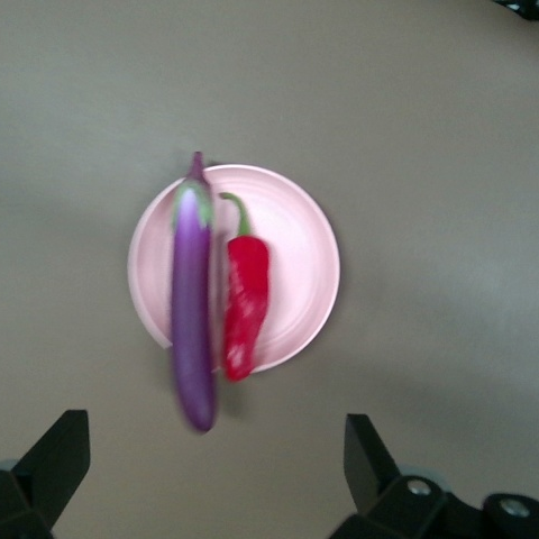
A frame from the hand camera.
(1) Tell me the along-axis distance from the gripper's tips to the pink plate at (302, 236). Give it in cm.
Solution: Something like 26.4 centimeters.
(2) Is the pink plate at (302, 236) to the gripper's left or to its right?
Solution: The answer is right.
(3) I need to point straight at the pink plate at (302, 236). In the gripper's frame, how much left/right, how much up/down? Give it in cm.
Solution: Shift 6.5 centimeters right and 7.6 centimeters up.
